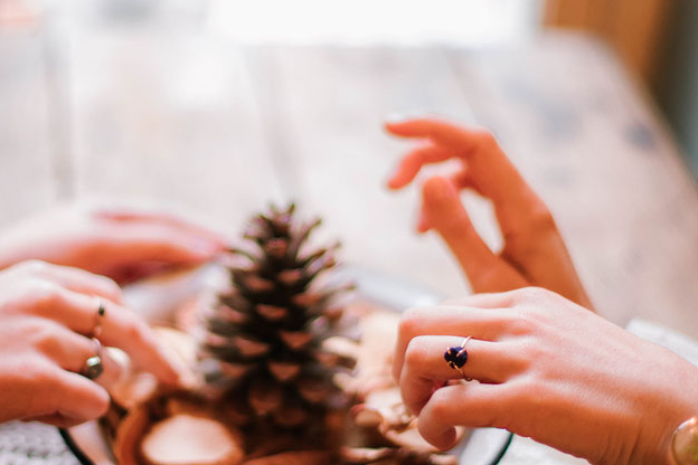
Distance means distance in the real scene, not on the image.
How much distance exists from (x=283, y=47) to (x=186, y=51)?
126mm

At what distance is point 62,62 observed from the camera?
1241mm

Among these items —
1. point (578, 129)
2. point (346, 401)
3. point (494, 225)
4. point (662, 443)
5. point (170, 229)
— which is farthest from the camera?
point (578, 129)

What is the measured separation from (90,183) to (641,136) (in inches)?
24.8

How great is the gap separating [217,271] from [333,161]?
33 cm

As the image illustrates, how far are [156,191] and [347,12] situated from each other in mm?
1080

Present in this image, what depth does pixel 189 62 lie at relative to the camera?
1.27m

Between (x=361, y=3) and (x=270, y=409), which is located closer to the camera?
(x=270, y=409)

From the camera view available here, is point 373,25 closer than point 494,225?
No

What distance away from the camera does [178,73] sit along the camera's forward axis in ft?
4.09

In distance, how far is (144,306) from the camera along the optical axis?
0.77 meters

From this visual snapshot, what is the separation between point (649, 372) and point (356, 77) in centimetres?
75

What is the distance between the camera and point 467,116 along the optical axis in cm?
120

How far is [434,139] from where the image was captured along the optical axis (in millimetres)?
762

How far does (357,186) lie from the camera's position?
1.07 metres

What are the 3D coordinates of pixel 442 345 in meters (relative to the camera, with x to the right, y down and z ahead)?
(0.05, 0.06, 0.59)

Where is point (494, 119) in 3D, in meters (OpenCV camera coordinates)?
(0.17, -0.13, 1.20)

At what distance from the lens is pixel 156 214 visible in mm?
849

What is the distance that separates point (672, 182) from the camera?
1128 mm

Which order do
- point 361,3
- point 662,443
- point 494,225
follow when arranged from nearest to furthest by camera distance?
point 662,443
point 494,225
point 361,3

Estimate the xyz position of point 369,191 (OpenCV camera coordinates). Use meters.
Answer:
(0.02, -0.04, 1.06)

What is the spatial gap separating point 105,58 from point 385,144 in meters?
0.38
